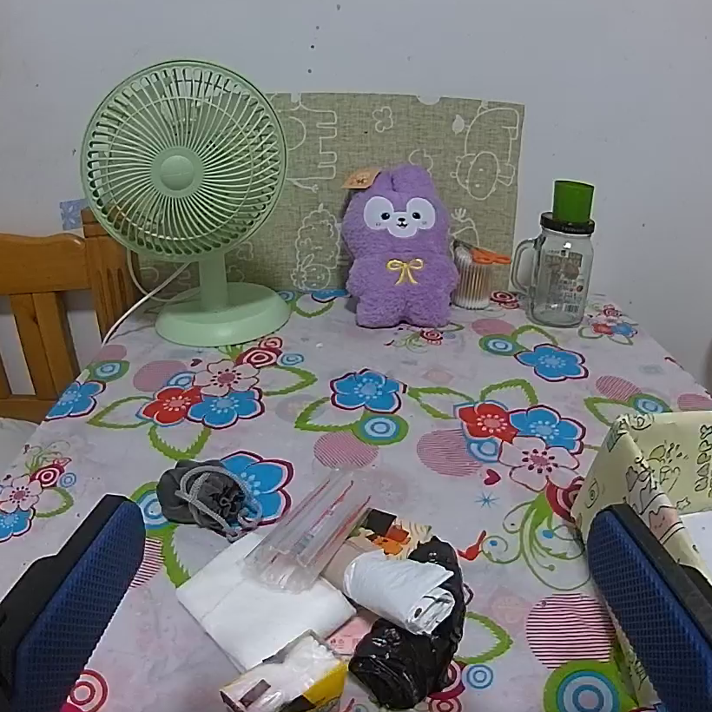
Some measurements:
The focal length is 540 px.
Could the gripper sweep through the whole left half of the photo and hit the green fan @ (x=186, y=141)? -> yes
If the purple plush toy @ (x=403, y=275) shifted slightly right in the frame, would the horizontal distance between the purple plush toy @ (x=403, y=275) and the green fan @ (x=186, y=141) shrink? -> no
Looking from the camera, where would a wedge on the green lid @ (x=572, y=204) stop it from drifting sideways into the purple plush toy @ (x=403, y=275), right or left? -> left
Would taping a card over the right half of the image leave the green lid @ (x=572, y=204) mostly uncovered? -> no
